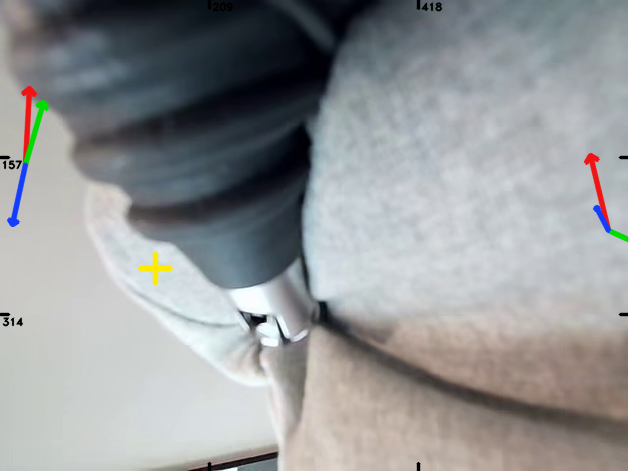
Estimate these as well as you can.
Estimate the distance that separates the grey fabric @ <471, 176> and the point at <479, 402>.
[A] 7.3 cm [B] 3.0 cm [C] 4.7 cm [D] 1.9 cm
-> C
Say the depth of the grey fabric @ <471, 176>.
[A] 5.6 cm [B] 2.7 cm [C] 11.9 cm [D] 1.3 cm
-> A
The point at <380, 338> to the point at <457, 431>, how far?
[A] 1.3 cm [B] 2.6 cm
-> B
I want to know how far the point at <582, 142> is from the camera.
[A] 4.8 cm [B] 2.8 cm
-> A
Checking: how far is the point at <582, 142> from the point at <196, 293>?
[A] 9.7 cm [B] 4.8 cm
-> A
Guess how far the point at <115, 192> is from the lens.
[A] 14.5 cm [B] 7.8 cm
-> B
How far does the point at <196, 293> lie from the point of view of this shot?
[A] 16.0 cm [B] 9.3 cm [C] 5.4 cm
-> B
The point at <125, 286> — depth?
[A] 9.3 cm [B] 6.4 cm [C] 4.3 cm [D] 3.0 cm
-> A
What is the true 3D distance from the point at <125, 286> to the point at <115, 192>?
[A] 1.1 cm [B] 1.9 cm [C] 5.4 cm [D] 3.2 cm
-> D
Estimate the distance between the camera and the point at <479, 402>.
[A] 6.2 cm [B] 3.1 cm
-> A
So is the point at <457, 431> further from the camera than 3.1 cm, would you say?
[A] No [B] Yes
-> B
